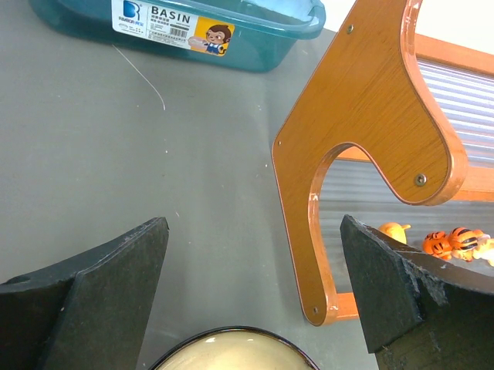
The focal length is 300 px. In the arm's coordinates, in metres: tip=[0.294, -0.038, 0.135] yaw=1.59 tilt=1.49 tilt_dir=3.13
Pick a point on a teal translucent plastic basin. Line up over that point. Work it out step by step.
Teal translucent plastic basin: at (265, 27)
Where the gripper would land: (207, 290)
Gap right in the image ≈ 0.022 m
Gap up in the image ≈ 0.252 m
Image right, in the arm's axes = (cos(yaw), sin(yaw)) = (cos(1.59), sin(1.59)) = (-0.019, 1.000)
Image up, in the arm's axes = (-sin(yaw), cos(yaw)) = (-1.000, -0.019)
Move = gap right × image right + gap up × image up = 0.022 × (-0.019, 1.000) + 0.252 × (-1.000, -0.019) = (-0.252, 0.017) m
Goal = tip + move = (0.294, -0.038) + (-0.252, 0.017) = (0.042, -0.021) m
Length of the move = √((-0.252)² + 0.017²) = 0.253 m
Already lined up (within 0.02 m)? 0.253 ≥ 0.02, so no
